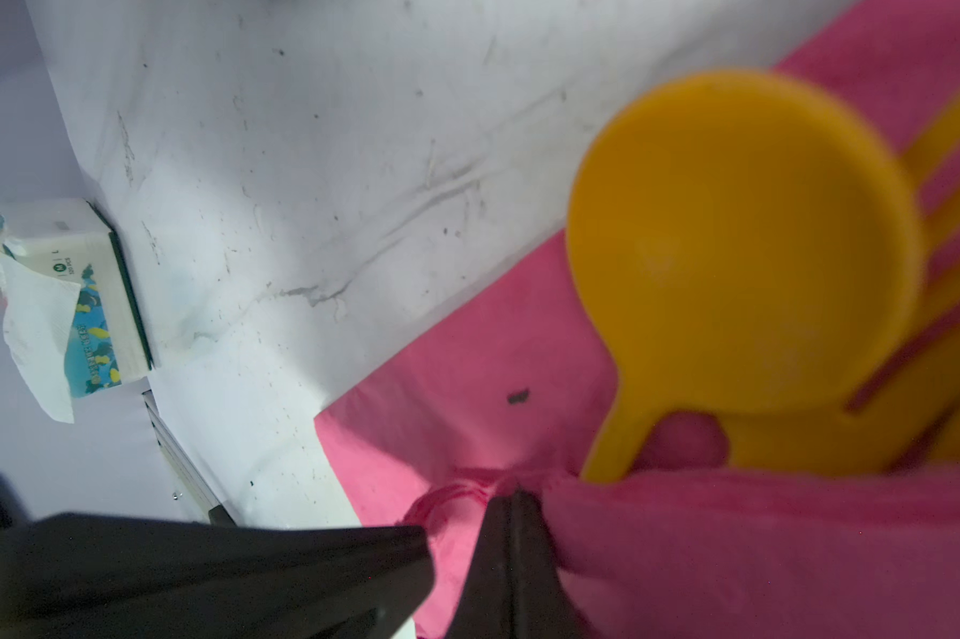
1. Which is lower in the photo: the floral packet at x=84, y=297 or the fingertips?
the fingertips
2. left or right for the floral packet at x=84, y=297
left
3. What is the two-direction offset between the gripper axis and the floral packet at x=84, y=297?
left by 34.0 cm; down by 3.8 cm
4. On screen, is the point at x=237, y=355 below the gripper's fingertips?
no
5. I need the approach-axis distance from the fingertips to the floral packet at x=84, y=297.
20.6 cm
